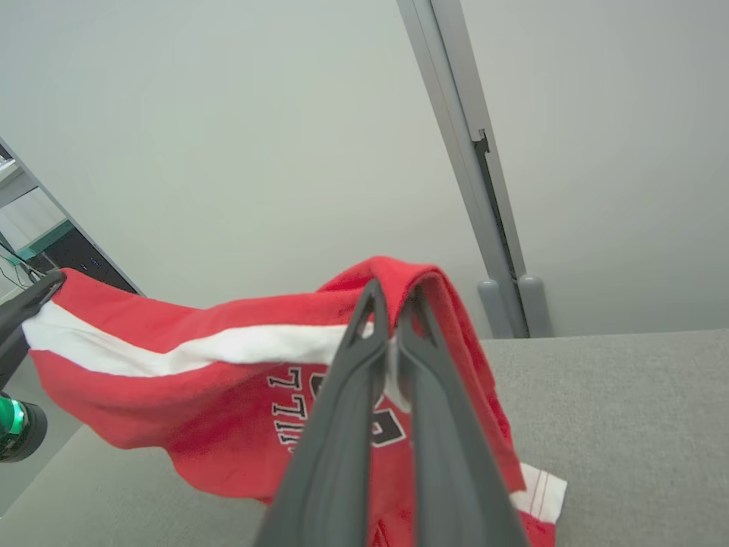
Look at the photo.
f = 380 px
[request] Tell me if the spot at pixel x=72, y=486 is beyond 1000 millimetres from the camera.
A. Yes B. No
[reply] B. No
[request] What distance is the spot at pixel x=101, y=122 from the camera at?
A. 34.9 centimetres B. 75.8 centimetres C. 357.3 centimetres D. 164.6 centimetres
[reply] B. 75.8 centimetres
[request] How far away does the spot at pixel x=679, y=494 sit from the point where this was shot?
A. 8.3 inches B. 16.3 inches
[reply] A. 8.3 inches
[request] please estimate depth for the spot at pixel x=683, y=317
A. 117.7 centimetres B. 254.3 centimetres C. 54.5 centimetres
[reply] C. 54.5 centimetres
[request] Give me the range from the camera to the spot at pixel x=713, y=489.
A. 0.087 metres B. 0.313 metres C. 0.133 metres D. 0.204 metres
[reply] D. 0.204 metres
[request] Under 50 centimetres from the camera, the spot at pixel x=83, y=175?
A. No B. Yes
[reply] A. No
